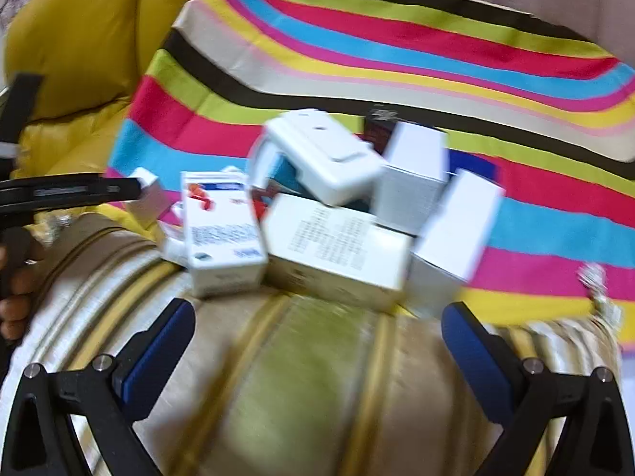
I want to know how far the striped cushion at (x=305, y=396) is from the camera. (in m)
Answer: 0.112 meters.
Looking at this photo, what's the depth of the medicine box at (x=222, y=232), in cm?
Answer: 15.5 centimeters.
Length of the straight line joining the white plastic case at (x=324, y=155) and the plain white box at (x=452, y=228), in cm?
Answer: 9.6 centimeters.
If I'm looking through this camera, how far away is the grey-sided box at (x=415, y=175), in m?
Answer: 0.157 meters.
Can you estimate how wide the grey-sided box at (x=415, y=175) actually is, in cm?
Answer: 3.6 centimeters.
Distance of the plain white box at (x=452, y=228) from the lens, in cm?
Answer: 16.1 centimeters.
